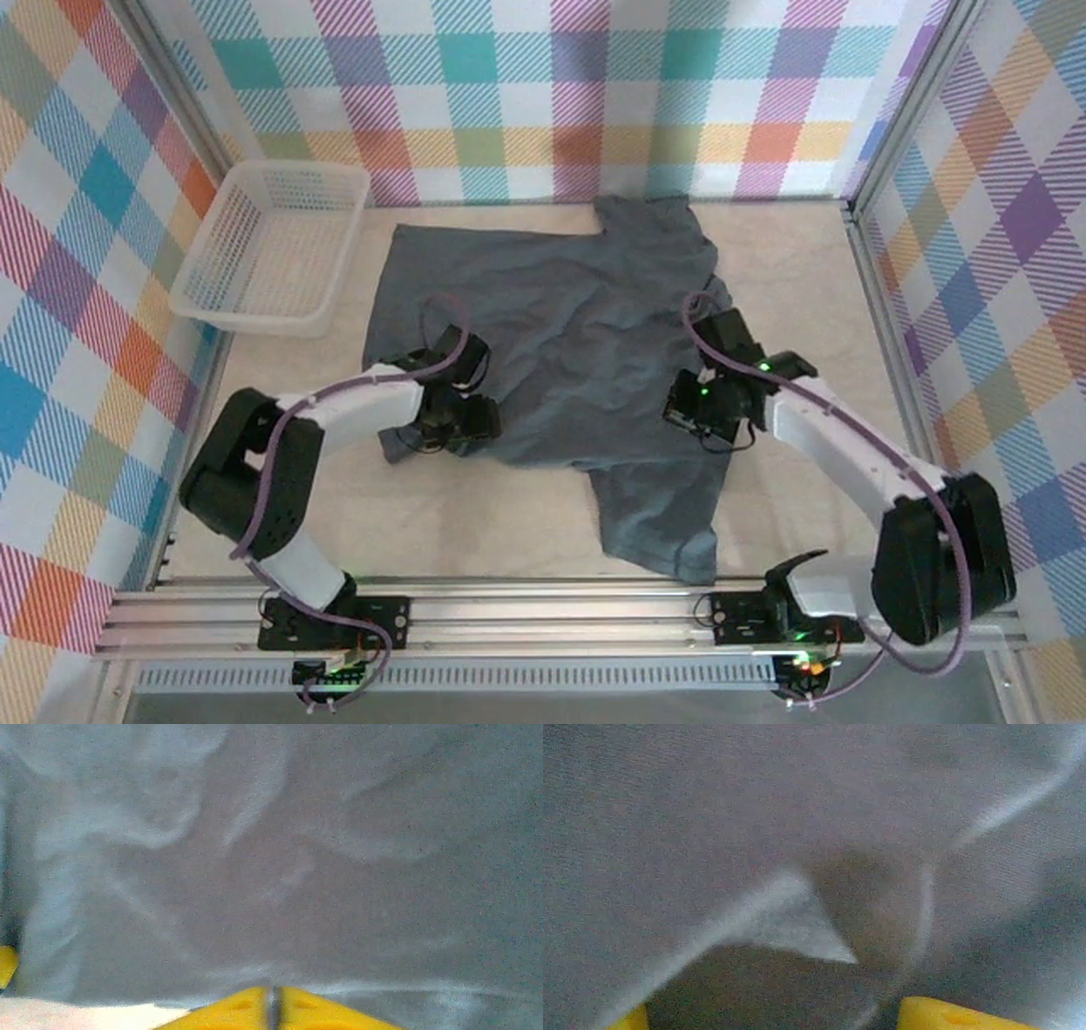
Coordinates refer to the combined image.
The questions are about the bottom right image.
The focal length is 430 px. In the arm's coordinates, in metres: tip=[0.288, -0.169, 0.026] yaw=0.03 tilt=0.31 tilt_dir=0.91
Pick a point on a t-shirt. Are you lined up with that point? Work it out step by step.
T-shirt: pixel (754, 815)
Going straight down, the gripper lands at: (769, 1012)
Error right in the picture: about -0.003 m
Error up in the picture: about 0.045 m
Picture right, in the arm's axes = (cos(yaw), sin(yaw)) = (cos(0.03), sin(0.03)) = (1.000, 0.030)
Picture up, in the arm's axes = (-sin(yaw), cos(yaw)) = (-0.030, 1.000)
Move = error right * picture right + error up * picture up = -0.003 * (1.000, 0.030) + 0.045 * (-0.030, 1.000) = (-0.004, 0.045) m
Target = tip + move = (0.288, -0.169) + (-0.004, 0.045) = (0.284, -0.124) m
Length of the move = sqrt((-0.004)^2 + 0.045^2) = 0.045 m
Lined up (within 0.02 m)? 0.045 >= 0.02, so no
